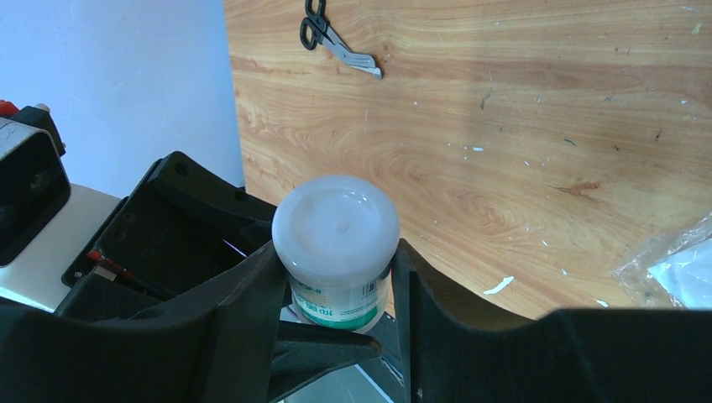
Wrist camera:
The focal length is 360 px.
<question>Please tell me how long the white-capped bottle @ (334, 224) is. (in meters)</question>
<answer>0.062</answer>
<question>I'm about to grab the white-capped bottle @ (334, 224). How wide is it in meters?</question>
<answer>0.041</answer>
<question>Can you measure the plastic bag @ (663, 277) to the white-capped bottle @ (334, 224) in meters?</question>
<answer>0.174</answer>
